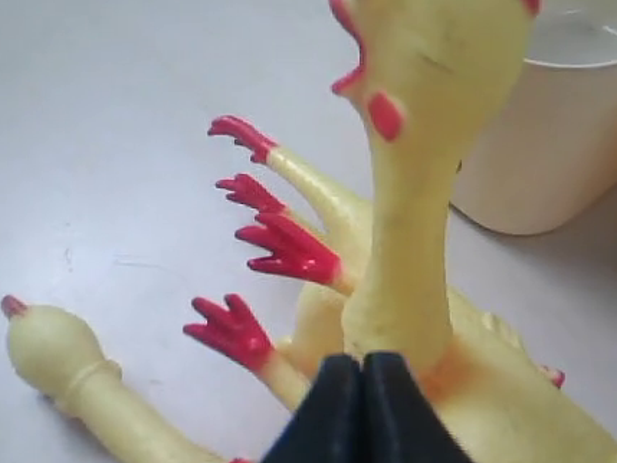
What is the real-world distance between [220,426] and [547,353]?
0.579ft

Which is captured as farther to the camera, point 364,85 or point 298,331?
point 298,331

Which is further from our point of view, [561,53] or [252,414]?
[561,53]

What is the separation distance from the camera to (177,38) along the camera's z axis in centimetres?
57.3

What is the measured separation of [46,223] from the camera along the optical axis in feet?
1.521

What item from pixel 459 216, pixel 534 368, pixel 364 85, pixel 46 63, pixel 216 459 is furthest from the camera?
pixel 46 63

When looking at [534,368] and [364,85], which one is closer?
[364,85]

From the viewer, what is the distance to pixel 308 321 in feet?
1.062

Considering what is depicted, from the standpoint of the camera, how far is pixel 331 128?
496 mm

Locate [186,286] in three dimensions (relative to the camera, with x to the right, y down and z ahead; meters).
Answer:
(-0.071, 0.032, 0.425)

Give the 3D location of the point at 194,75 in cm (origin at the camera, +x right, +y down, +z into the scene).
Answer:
(-8.5, -11.8, 54.3)

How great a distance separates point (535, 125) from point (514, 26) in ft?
0.545

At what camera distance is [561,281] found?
15.86 inches

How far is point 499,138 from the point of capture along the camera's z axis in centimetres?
35.4

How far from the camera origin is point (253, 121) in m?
0.507

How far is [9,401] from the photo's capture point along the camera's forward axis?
15.33 inches

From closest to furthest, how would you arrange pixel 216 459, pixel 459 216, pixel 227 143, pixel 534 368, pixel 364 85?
1. pixel 364 85
2. pixel 534 368
3. pixel 216 459
4. pixel 459 216
5. pixel 227 143

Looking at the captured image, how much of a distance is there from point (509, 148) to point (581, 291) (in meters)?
0.103

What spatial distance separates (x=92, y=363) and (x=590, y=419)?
230 millimetres

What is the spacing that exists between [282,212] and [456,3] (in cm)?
25.2

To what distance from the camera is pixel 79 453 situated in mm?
368

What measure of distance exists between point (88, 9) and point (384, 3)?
0.485m

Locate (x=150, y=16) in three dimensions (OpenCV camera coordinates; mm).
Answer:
(-129, -177, 594)
